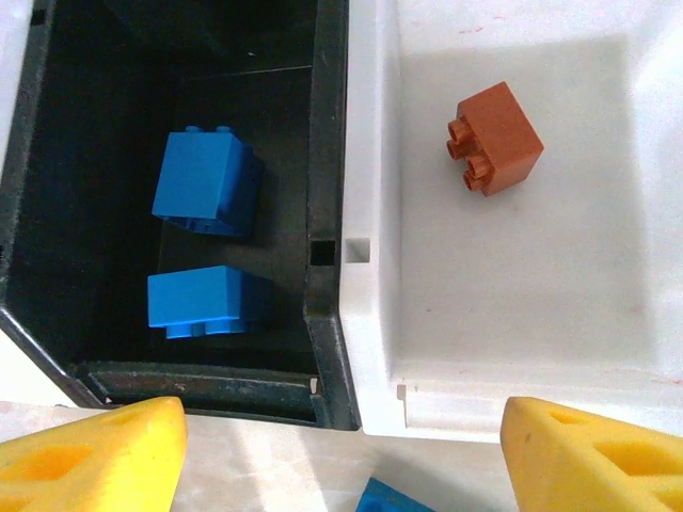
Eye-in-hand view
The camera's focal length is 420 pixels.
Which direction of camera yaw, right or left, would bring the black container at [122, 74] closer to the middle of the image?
left

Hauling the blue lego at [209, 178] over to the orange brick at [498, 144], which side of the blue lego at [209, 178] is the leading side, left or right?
right

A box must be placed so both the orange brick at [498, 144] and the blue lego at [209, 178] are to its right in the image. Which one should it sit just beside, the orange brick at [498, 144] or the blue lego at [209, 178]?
the blue lego

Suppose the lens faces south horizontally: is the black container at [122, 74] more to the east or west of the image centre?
east

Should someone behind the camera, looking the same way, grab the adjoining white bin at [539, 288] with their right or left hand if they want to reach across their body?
left

